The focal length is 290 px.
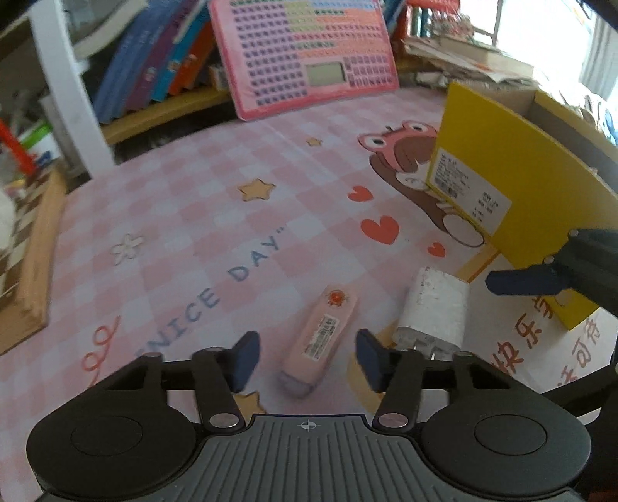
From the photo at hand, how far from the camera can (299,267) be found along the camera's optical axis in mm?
218

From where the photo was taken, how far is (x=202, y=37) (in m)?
0.321

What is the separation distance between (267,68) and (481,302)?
15.71 inches

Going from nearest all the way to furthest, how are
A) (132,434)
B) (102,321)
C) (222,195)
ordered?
(132,434) → (102,321) → (222,195)

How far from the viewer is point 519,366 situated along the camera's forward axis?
16.2 centimetres

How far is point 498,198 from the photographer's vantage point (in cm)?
20.5

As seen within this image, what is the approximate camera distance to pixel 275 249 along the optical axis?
229mm

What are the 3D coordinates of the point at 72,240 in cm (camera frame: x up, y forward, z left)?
(3.0, 24.4, 26.9)

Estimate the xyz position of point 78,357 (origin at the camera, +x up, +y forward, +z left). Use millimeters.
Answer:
(-73, 168, 185)

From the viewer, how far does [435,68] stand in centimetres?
46.7

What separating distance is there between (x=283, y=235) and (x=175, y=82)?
350 mm

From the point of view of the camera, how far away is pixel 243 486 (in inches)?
1.58

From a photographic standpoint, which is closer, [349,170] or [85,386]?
[85,386]

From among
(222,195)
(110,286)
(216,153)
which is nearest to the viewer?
(110,286)

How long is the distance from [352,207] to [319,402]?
170 millimetres

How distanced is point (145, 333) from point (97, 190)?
24.4cm

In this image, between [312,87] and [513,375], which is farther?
[312,87]

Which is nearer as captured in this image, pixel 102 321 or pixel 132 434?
pixel 132 434

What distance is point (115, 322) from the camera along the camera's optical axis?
0.189 metres

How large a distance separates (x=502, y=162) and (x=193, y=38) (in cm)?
44.8

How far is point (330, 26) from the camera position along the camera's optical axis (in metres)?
0.349

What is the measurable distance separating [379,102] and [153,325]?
454mm

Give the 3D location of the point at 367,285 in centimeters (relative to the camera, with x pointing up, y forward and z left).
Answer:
(-1.3, 20.8, -4.2)
